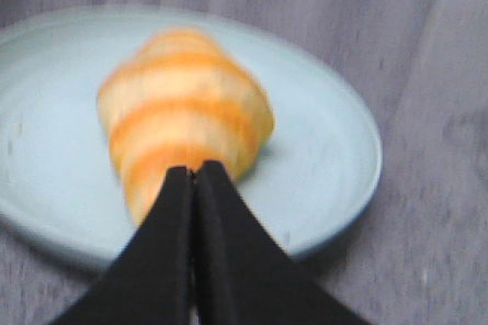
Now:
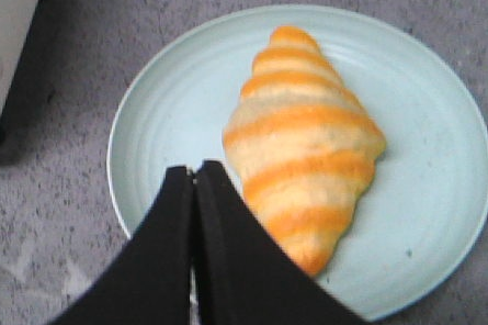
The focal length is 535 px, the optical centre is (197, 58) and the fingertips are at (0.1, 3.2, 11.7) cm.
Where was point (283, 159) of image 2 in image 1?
[165, 98]
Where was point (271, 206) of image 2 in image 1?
[142, 142]
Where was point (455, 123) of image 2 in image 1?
[344, 137]
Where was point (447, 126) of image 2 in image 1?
[336, 139]
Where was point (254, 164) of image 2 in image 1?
[131, 102]
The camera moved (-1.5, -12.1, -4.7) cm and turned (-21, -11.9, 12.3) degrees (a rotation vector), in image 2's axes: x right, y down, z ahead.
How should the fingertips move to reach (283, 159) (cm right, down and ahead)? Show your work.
Same point in image 1: (165, 98)
Lens distortion: small
Without the rotation = (165, 98) rotated by (21, 11.9, -12.3) degrees = (266, -109)
Disparity in y = -109 − 159 = -268 px
Pixels from centre = -109 − 58 = -167 px
Depth = (focal length × move down − pixels from centre × move ahead) / disparity = (535 × (-12.1) − (-167) × (-4.7)) / (-268) = (-6473.5 − 784.9) / (-268) = -7258.4 / (-268) = 27.1 cm
Right of the camera = (x − centre x) × depth / focal length = (283 − 197) × 27.1 / 535 = 4.4 cm
Down from the camera = (y − centre y) × depth / focal length = (159 − 58) × 27.1 / 535 = 5.1 cm
Offset = (right, down, depth) − fingertips = (4.4, 5.1, 27.1) − (0.1, 3.2, 11.7) = (4.3, 1.9, 15.4) cm
Between the fingers? no
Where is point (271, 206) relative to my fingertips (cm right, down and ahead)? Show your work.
Same point in image 1: (142, 142)
Lens distortion: small
Without the rotation = (142, 142) rotated by (21, 11.9, -12.3) degrees = (252, -58)
Disparity in y = -58 − 206 = -264 px
Pixels from centre = -58 − 58 = -116 px
Depth = (focal length × move down − pixels from centre × move ahead) / disparity = (535 × (-12.1) − (-116) × (-4.7)) / (-264) = (-6473.5 − 545.2) / (-264) = -7018.7 / (-264) = 26.6 cm
Right of the camera = (x − centre x) × depth / focal length = (271 − 197) × 26.6 / 535 = 3.7 cm
Down from the camera = (y − centre y) × depth / focal length = (206 − 58) × 26.6 / 535 = 7.4 cm
Offset = (right, down, depth) − fingertips = (3.7, 7.4, 26.6) − (0.1, 3.2, 11.7) = (3.6, 4.2, 14.9) cm
Between the fingers? no
